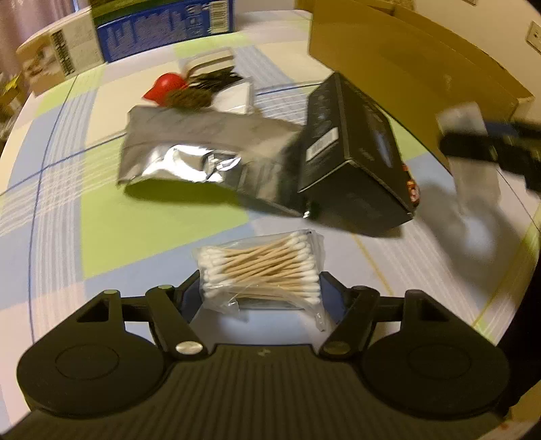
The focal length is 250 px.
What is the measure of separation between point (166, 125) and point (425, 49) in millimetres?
269

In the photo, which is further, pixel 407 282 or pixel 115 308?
pixel 407 282

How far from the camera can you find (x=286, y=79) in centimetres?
31.5

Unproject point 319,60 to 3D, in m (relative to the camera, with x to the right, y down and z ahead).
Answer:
(0.092, -0.254, 0.354)

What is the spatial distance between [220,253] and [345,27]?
1.102 ft

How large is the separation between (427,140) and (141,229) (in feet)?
1.031

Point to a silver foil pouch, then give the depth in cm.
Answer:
(200, 152), 17.1 cm

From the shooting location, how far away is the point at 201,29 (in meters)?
0.394

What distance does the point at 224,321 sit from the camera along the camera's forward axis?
0.495ft

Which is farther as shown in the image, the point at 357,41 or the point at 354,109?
the point at 357,41

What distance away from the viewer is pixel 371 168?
0.137m

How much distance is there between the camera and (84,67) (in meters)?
0.346

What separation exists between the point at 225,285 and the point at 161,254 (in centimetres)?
7.4

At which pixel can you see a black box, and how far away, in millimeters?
(355, 149), 138 millimeters

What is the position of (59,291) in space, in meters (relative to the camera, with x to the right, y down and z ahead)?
(-0.167, 0.063, 0.149)

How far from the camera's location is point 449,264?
17.3cm

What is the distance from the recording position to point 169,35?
14.88 inches

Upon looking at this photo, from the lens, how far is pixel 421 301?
0.256 ft

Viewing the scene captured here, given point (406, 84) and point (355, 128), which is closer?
point (355, 128)
